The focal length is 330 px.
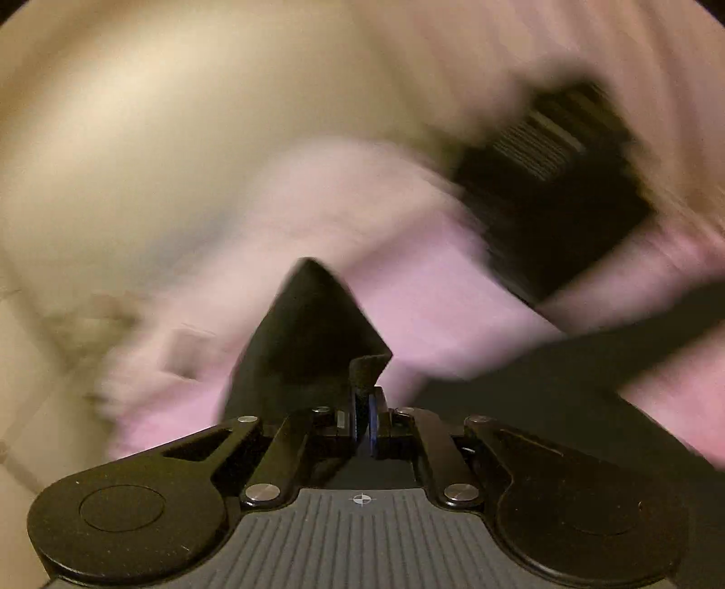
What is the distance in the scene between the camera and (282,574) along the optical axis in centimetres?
3.6

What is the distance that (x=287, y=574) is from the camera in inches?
1.43

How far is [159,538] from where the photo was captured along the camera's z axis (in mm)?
38

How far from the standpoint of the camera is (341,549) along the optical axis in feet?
0.139

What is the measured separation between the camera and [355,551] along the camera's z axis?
4.2cm

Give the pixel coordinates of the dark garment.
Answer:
(317, 331)

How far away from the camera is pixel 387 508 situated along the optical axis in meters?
0.052
